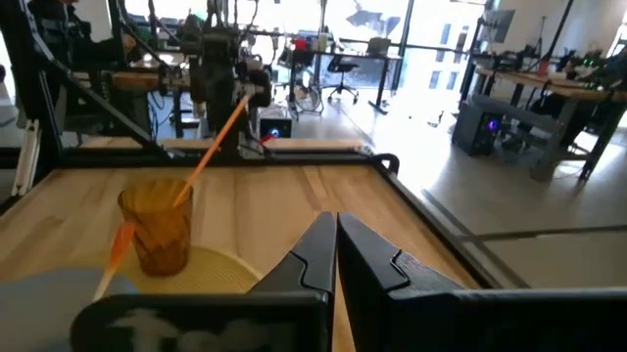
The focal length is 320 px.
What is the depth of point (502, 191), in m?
2.605
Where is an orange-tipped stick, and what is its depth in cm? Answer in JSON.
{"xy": [201, 165], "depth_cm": 42.3}
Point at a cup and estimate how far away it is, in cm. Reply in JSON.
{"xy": [160, 216], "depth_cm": 37.8}
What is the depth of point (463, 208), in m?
2.285
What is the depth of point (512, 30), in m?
3.431
